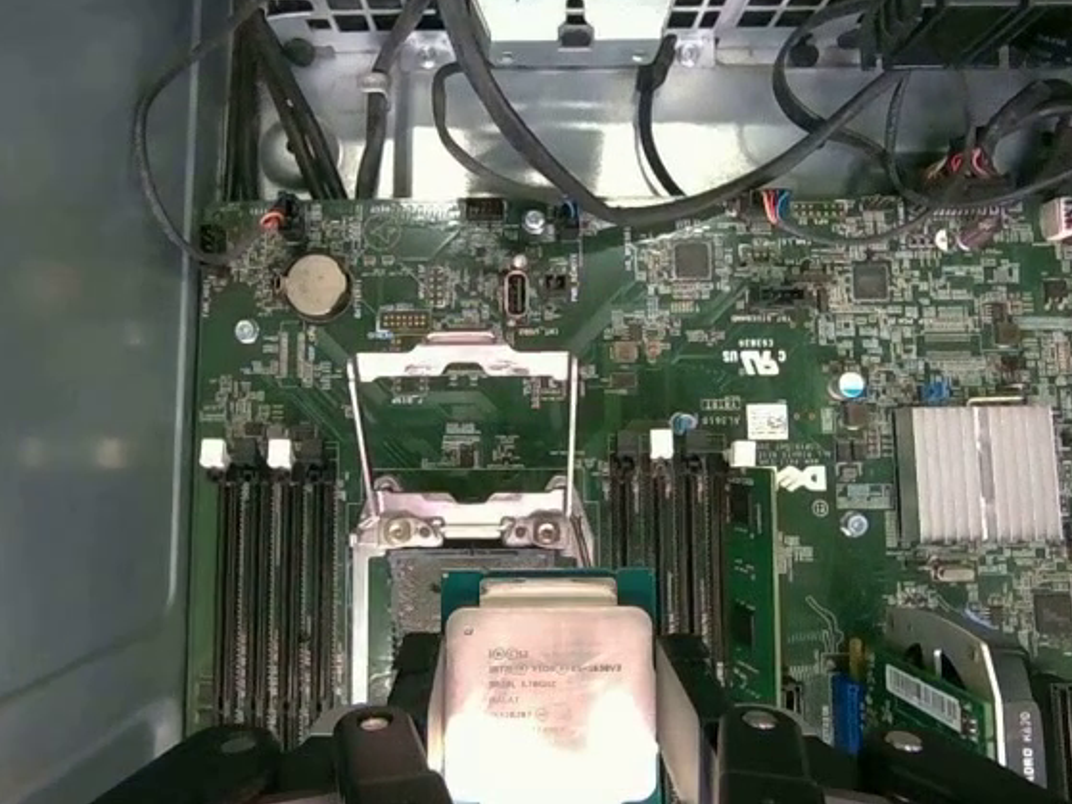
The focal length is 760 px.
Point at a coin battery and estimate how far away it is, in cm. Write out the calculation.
Location: (313, 283)
Edges: (291, 260), (343, 312)
Span in the image = √((343 − 291)² + (312 − 260)²) = 74 px
True span ≈ 2.4 cm
Distance from the camera = focal length × true span ÷ span in the image = 760 × 2.4 ÷ 74 = 24.6 cm
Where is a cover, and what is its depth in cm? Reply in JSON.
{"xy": [465, 361], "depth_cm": 24.6}
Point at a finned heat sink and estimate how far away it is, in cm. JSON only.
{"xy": [980, 471], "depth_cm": 23.0}
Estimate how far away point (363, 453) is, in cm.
24.0
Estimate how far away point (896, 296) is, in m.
0.25
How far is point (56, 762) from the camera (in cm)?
17.6
